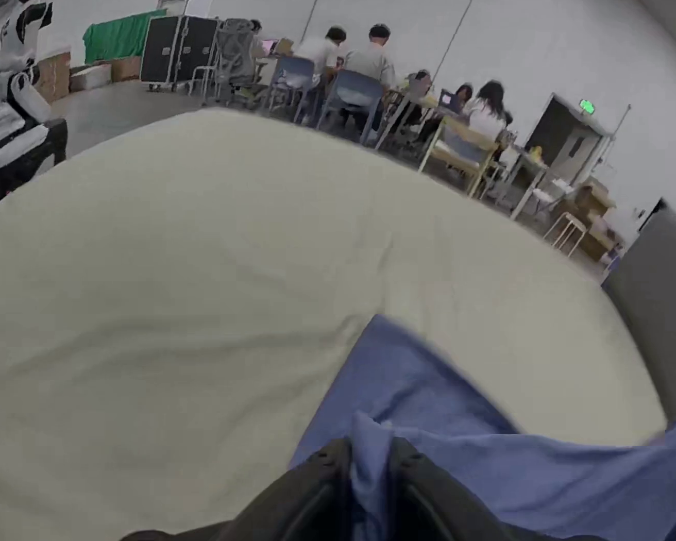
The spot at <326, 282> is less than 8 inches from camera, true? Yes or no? no
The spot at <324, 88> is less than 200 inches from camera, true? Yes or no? yes
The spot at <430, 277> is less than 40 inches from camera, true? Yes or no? yes
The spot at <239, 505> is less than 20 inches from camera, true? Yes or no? yes
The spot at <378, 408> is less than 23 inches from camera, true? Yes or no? yes
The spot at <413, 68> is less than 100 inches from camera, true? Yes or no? no
